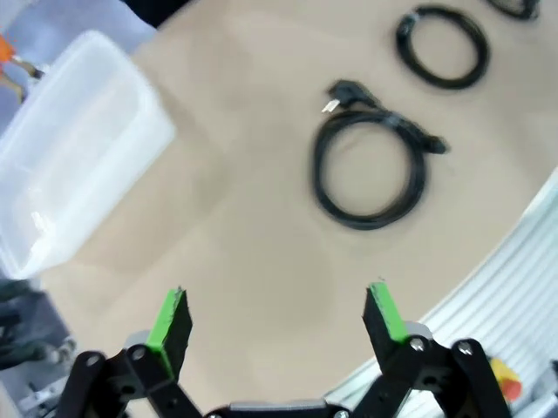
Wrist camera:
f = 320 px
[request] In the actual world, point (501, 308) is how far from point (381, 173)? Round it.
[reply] I get 38 centimetres.
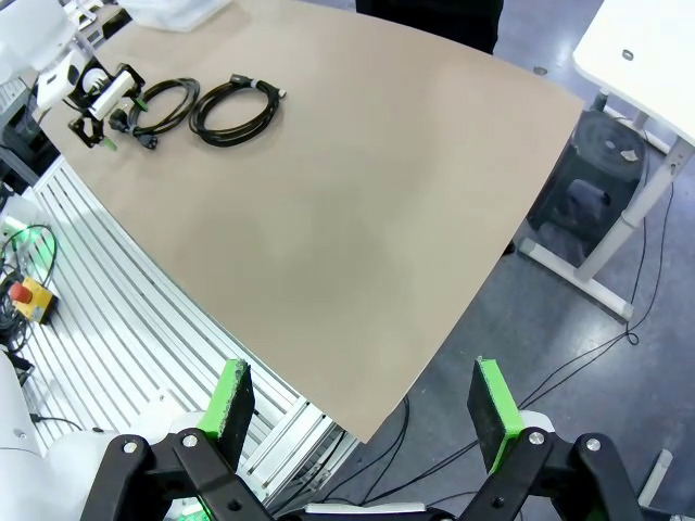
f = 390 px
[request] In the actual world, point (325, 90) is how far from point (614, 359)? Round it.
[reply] I get 127 centimetres.
